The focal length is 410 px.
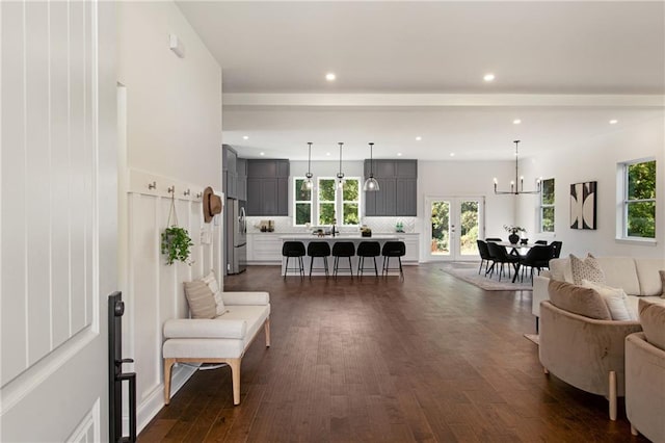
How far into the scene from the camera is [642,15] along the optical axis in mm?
3580

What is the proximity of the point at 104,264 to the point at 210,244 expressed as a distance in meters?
3.26

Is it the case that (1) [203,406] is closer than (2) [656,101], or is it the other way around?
(1) [203,406]

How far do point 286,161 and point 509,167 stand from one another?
6.61m

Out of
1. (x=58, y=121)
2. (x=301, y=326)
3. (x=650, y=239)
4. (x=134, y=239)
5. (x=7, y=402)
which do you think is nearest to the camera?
(x=7, y=402)

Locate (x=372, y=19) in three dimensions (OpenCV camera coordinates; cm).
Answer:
(35, -178, 365)

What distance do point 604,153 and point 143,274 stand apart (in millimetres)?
8815

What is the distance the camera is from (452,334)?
15.5ft

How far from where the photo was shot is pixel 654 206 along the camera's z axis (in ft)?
23.2

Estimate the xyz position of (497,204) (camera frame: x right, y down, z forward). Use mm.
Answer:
(4901, -510, 12328)

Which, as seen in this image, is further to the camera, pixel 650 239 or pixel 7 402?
pixel 650 239

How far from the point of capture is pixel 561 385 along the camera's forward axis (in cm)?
331

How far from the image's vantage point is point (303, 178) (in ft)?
39.5

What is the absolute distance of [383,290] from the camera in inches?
297

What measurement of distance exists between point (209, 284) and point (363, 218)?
8.48m

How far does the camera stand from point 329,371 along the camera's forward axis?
358 cm

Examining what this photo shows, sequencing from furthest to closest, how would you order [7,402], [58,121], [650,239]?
[650,239] → [58,121] → [7,402]

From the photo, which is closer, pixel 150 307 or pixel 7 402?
pixel 7 402

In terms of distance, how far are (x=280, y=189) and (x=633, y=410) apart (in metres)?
10.0

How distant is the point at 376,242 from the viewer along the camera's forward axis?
9.06 meters

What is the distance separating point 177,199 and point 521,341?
3.74 metres

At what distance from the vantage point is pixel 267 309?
4133 mm

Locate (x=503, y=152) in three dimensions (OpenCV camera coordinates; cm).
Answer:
(439, -177, 1064)
